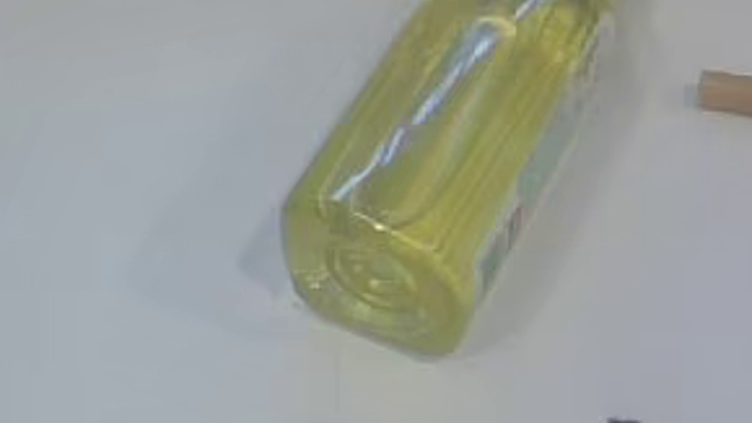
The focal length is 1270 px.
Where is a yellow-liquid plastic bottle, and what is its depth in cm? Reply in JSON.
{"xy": [408, 211], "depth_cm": 36.0}
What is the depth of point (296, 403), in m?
0.389
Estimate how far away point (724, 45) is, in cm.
47.9
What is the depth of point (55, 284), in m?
0.414
